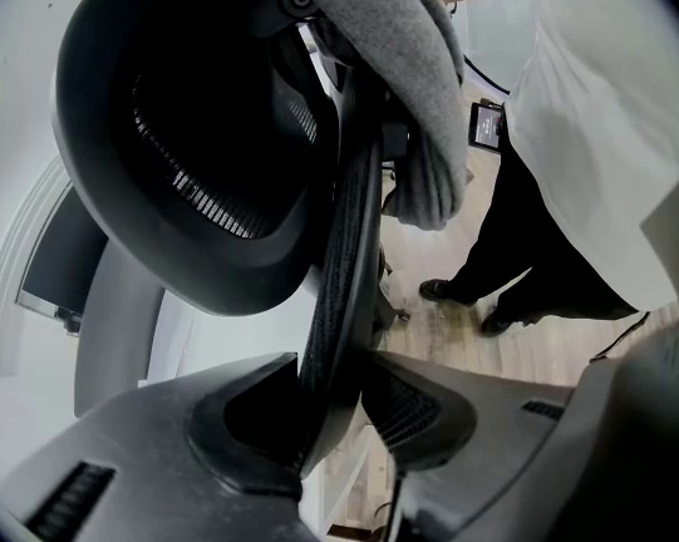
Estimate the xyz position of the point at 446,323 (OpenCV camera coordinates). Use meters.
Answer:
(0.629, 0.313, 1.039)

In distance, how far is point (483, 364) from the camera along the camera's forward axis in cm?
89.4

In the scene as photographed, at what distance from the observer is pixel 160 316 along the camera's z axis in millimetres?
511

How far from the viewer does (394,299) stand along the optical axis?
1.174 m

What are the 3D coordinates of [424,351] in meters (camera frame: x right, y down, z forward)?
(0.491, 0.469, 1.016)

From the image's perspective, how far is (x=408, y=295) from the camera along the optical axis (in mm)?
1161

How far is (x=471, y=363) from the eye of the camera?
0.918m

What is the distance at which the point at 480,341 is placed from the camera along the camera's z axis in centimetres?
94.2

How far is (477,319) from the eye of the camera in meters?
0.987

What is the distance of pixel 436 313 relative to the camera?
107.6 cm

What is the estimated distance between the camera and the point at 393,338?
3.592ft

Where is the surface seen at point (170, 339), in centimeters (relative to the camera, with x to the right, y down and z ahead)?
(-52.7, 22.7, 45.8)
